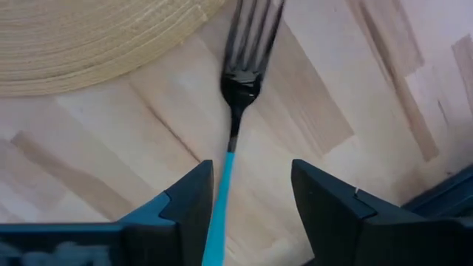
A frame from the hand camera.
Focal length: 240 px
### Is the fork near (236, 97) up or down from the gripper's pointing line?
up

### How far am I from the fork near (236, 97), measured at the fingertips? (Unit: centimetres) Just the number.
5.9

